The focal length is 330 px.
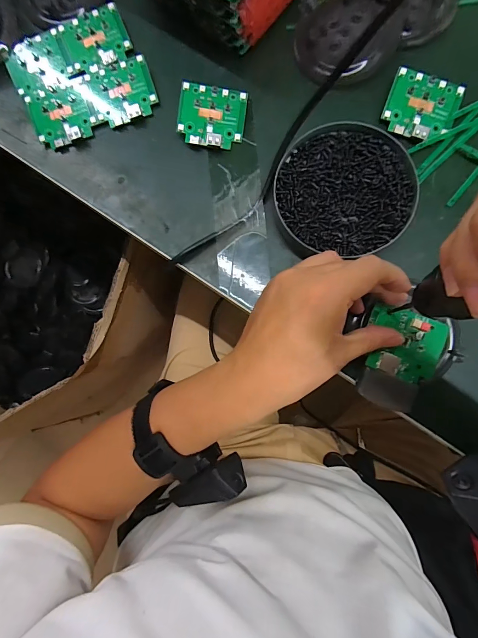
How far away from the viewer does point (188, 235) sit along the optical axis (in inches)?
11.64

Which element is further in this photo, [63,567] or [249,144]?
[249,144]

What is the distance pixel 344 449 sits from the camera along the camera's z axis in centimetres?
48.0

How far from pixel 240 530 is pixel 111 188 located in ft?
1.073

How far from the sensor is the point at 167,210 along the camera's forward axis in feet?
0.994

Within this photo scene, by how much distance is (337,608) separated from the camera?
0.699 ft

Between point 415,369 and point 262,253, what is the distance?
156mm

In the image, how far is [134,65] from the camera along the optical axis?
1.018 feet

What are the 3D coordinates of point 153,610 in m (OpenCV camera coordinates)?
(-0.050, 0.173, 0.190)

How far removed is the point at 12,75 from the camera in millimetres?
321

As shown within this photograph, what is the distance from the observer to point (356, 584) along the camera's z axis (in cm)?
23.0

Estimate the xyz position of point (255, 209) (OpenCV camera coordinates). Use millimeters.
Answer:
(14, -96, 291)

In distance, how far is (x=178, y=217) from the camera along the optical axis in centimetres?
30.0

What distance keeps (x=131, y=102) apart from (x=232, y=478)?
346mm

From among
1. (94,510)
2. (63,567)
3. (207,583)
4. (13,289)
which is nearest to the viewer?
(207,583)

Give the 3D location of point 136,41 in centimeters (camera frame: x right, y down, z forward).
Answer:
(-9.8, -26.7, 32.3)

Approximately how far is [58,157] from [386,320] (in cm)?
33.2

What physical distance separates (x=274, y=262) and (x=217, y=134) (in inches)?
4.93

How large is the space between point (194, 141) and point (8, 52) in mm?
203

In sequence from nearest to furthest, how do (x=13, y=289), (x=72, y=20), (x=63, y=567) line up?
(x=63, y=567) → (x=72, y=20) → (x=13, y=289)

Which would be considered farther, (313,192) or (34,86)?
(34,86)

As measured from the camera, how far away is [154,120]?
316 millimetres

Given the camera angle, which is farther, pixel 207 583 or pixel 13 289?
pixel 13 289
